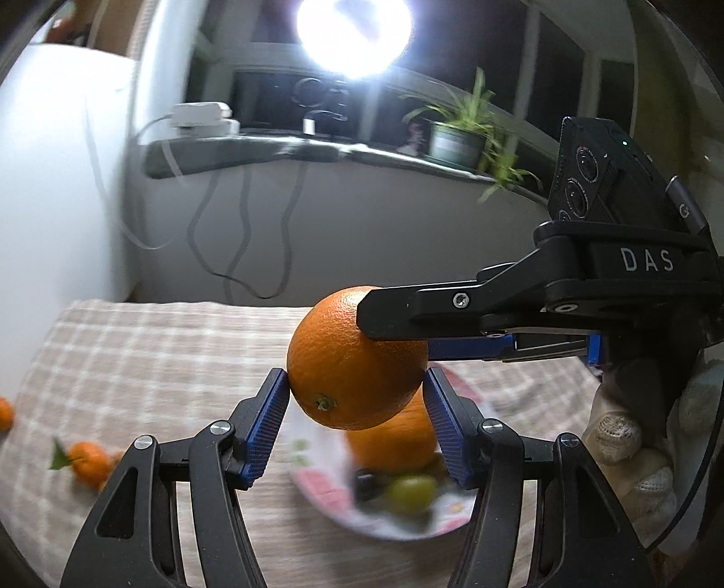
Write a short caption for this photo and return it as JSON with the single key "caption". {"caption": "A gripper holds an orange above a plate of fruit on a checked tablecloth"}
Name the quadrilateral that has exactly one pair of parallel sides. A trapezoid (trapezium in British English)
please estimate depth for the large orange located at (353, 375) Around 10.1 cm
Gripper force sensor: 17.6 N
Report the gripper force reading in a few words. 17.6 N
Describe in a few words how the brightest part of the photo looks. Overexposed white glare at the top
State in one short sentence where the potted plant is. The potted plant is on the windowsill.
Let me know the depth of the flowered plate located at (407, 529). Around 12.9 cm
